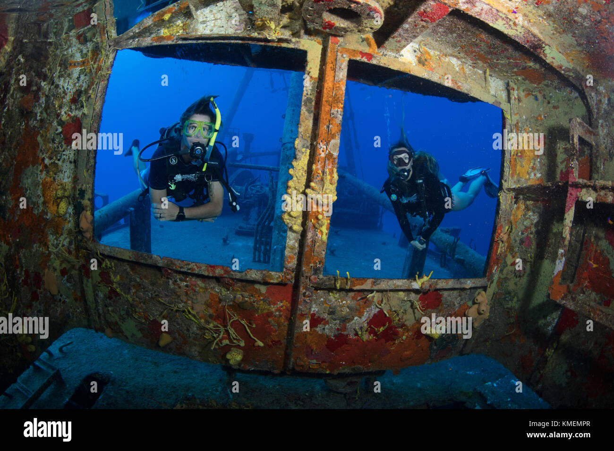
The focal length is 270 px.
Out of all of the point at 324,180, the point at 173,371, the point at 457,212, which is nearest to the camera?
the point at 324,180

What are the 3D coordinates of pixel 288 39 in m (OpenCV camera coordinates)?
(-0.15, -1.53, 2.25)

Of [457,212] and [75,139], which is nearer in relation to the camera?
[75,139]

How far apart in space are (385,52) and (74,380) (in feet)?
13.2

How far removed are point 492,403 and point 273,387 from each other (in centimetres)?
213

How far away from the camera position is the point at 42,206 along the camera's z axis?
8.34ft

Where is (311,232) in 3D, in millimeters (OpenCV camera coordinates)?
(32, 54, 2178)

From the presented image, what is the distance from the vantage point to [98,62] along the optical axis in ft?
8.46

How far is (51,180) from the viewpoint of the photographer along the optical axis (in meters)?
2.54

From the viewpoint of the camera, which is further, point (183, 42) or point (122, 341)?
point (122, 341)

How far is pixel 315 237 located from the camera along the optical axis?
219 cm

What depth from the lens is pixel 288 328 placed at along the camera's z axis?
2.41 m

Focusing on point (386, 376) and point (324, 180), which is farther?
point (386, 376)

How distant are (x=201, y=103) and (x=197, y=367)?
3049mm

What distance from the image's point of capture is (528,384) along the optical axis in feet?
9.60

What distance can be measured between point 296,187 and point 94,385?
2567mm

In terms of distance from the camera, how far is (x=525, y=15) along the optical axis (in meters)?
2.29

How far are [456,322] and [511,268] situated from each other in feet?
2.79

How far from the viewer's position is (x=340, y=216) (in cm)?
1229

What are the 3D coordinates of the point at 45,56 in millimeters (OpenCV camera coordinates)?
(-2580, -1667, 2701)

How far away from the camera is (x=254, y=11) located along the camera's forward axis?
203 centimetres

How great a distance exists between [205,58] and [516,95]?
11.3ft

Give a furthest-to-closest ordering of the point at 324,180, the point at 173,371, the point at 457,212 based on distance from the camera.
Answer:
1. the point at 457,212
2. the point at 173,371
3. the point at 324,180
